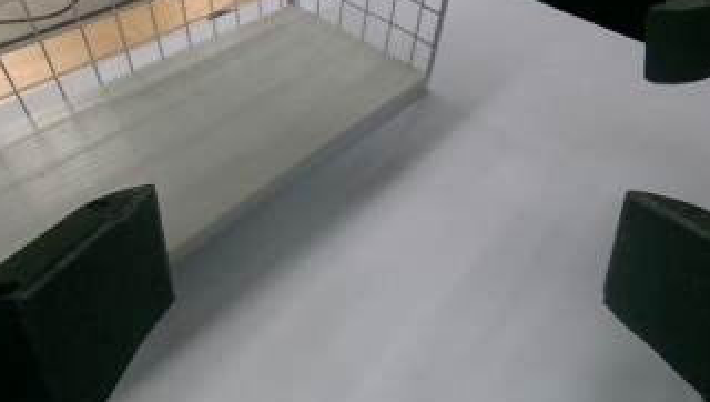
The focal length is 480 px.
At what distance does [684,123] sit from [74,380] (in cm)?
45.8

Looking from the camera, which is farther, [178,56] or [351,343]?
[178,56]

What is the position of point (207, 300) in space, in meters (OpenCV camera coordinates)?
(-0.076, 0.052, 0.246)

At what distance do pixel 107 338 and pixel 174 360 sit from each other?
0.17m

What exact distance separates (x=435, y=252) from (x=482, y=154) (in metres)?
0.10

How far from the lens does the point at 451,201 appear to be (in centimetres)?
31.1

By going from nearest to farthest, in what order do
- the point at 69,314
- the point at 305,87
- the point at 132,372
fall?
the point at 69,314 < the point at 132,372 < the point at 305,87

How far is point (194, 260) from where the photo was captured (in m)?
0.26

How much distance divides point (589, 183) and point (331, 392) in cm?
23.2

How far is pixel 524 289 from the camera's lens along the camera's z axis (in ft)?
0.89

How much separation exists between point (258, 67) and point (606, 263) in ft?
0.91

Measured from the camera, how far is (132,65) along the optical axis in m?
0.37

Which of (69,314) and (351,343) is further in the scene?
(351,343)

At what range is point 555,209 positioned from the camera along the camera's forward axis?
1.032 feet

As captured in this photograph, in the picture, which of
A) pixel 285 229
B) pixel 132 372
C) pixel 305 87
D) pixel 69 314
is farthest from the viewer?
pixel 305 87

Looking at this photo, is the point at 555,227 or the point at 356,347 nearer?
the point at 356,347

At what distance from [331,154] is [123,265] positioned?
25.7 centimetres

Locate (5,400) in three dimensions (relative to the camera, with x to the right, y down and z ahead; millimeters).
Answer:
(-44, 25, 59)

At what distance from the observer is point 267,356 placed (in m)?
0.23

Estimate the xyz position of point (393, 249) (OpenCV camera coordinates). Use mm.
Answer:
(23, 29, 280)

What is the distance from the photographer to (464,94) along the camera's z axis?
393 mm

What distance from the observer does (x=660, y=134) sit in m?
0.38

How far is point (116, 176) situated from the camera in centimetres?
28.3
